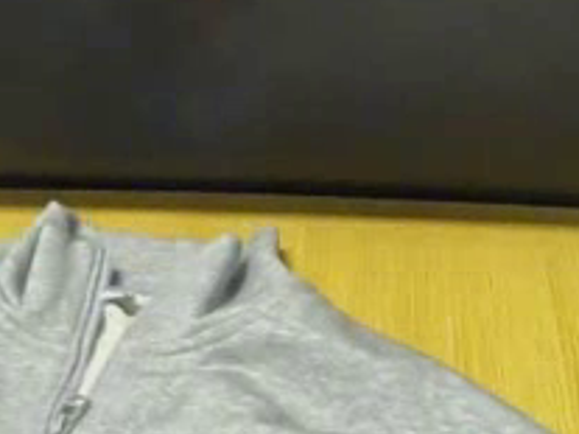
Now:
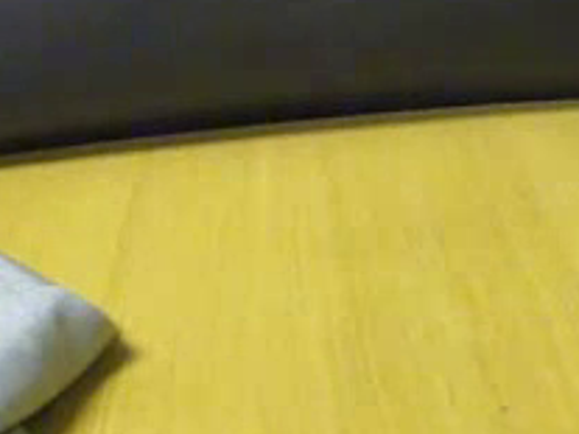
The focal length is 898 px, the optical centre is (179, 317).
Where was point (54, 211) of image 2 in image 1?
[445, 291]
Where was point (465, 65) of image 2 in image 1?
out of view
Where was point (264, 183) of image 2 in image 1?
out of view
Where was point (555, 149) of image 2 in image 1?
out of view
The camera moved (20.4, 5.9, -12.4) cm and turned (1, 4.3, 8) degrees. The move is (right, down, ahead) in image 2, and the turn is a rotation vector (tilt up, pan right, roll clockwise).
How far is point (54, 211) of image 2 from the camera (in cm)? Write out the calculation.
Match in image 1: (445, 291)
Lens distortion: too large to triangulate
Depth by eye ≈ 60.6 cm
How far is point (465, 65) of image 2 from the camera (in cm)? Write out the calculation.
Match in image 1: out of view, so can't triangulate
Depth by eye ≈ 61.6 cm
